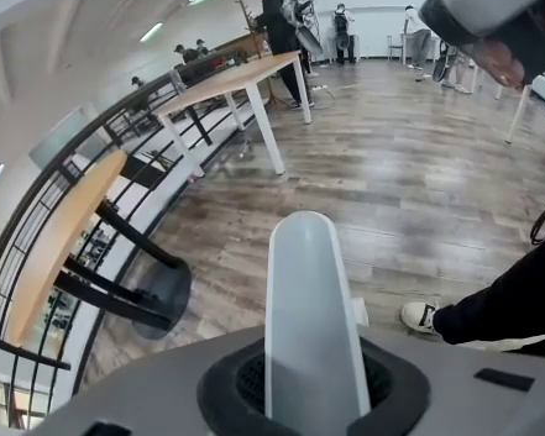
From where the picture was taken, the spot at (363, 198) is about 1077 millimeters away.
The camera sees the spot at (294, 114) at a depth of 2227 millimeters.
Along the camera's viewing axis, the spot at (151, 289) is 1182 millimeters out.
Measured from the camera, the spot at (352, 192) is 1137 millimeters away.
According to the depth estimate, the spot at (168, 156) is 2421 millimeters from the camera.
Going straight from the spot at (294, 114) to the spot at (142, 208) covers 2026 millimeters.
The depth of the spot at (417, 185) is 994 millimeters.
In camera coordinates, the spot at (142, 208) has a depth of 1727 millimeters.
